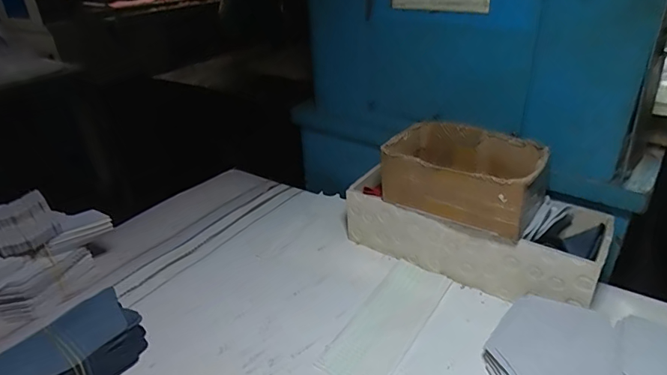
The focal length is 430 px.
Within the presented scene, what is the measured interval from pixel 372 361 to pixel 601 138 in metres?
0.365

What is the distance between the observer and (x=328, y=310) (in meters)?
0.535

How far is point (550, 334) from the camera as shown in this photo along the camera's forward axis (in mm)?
442

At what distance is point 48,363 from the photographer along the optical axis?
0.417m

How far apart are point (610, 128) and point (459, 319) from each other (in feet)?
0.919

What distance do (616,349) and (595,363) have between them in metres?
0.033

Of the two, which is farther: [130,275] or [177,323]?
[130,275]

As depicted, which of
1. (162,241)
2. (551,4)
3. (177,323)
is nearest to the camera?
(551,4)

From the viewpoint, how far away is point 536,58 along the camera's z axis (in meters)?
0.502

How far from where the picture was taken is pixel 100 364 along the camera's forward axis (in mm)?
445

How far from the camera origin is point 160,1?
251.4cm

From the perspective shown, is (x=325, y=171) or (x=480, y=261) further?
(x=325, y=171)

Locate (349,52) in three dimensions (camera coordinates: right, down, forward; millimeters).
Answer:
(25, -213, 685)

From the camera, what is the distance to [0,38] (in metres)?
2.226

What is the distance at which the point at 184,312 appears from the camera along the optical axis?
542 mm

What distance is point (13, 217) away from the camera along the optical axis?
510 mm

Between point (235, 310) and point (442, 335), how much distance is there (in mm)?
252

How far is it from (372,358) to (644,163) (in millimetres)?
416

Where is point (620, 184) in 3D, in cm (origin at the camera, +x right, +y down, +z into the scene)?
(33.3, -0.3, 50.2)

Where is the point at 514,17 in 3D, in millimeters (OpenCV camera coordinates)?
(208, -195, 498)

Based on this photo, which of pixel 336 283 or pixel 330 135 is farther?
pixel 330 135

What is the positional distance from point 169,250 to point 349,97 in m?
0.387

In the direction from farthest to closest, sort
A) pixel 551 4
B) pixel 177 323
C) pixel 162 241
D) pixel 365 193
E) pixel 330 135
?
pixel 330 135 > pixel 162 241 > pixel 365 193 > pixel 177 323 > pixel 551 4
